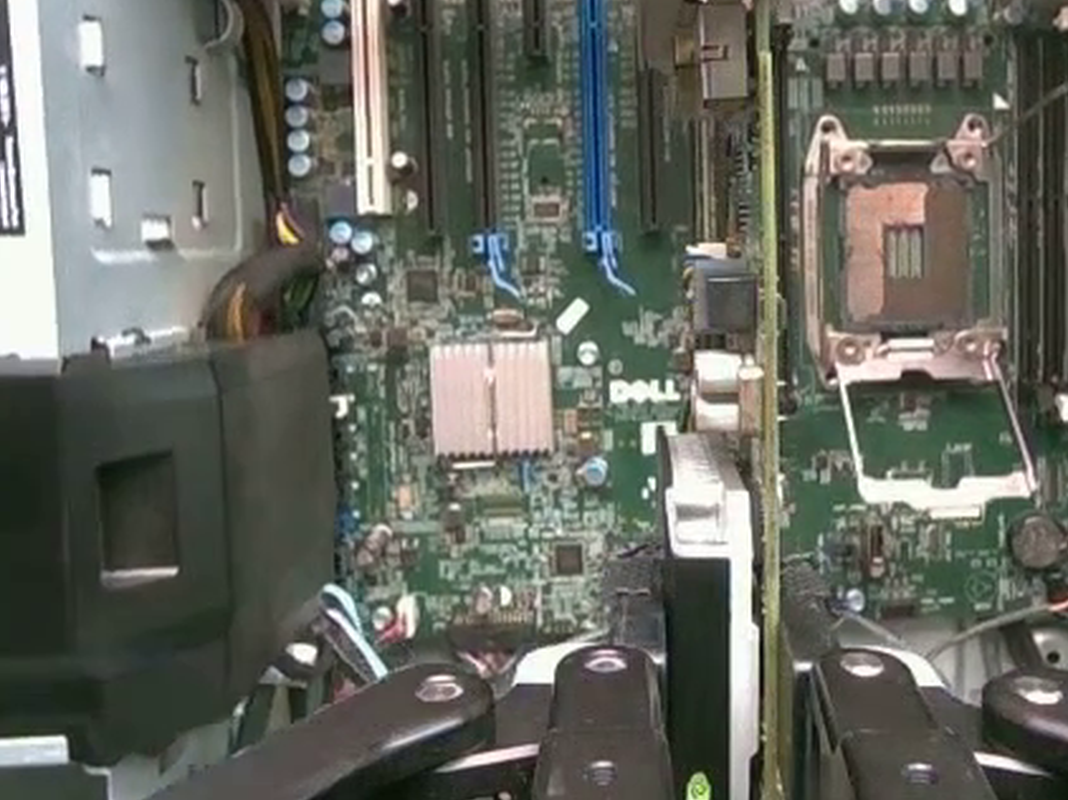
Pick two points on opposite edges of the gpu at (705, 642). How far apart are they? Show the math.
Actual span ≈ 1.2 cm
Edges: (668, 644), (759, 641)
Apparent span = sqrt((759 - 668)^2 + (644 - 641)^2) = 91 px
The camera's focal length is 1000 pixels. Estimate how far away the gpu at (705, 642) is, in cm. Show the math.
Depth = focal length * actual span / apparent span = 1000 * 1.2 / 91 = 13.2 cm
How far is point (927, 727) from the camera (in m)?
0.092
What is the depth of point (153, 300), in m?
0.278
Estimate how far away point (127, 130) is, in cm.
26.8
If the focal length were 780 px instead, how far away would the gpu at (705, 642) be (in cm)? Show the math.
Depth = focal length * actual span / apparent span = 780 * 1.2 / 91 = 10.3 cm
